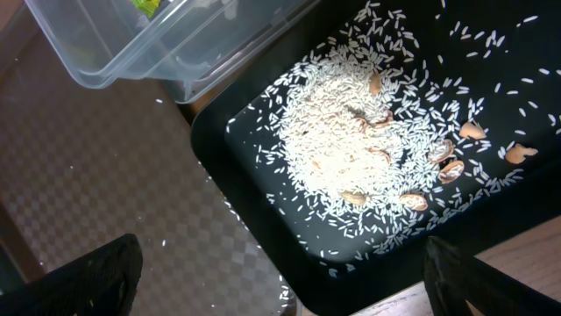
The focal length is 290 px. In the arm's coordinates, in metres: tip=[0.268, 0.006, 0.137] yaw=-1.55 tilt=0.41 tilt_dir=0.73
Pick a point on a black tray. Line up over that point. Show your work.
Black tray: pixel (509, 213)
Spot straight below the gripper: (326, 179)
Offset right in the image ≈ 0.122 m
Offset up in the image ≈ -0.013 m
Image right, in the arm's axes = (cos(yaw), sin(yaw)) = (cos(-1.55), sin(-1.55)) = (0.021, -1.000)
Image up, in the arm's axes = (-sin(yaw), cos(yaw)) = (1.000, 0.021)
Move = offset right · image right + offset up · image up = 0.122 · (0.021, -1.000) + (-0.013) · (1.000, 0.021) = (-0.010, -0.122) m
Goal = tip + move = (0.268, 0.006) + (-0.010, -0.122) = (0.258, -0.116) m
Length of the move = √((-0.010)² + (-0.122)²) = 0.122 m
Lined up before the move (within 0.02 m)? 0.122 ≥ 0.02, so no
